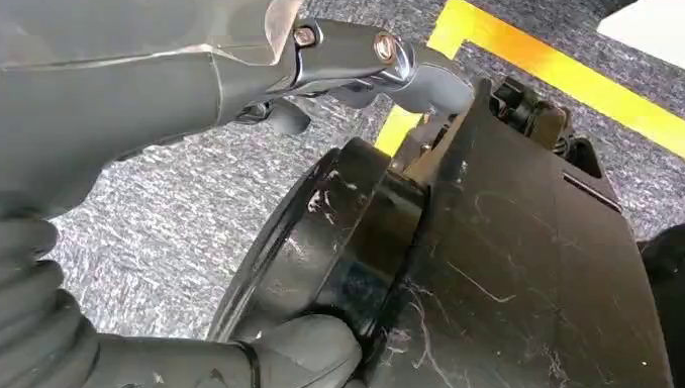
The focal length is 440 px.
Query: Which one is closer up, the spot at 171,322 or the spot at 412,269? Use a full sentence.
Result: When the spot at 171,322 and the spot at 412,269 are compared by distance to the camera, the closer is the spot at 412,269.
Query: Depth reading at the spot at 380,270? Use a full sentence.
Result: The depth at the spot at 380,270 is 12.4 centimetres.
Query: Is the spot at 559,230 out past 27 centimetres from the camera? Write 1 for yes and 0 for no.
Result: 0
